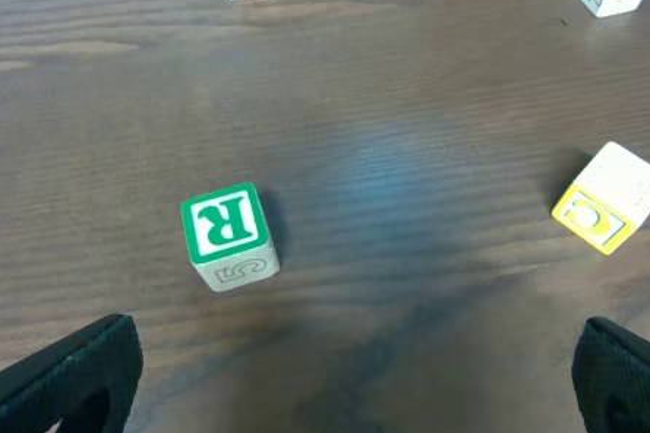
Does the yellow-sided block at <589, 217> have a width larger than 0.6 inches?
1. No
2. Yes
2
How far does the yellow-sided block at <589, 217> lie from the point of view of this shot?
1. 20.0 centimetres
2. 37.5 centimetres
1
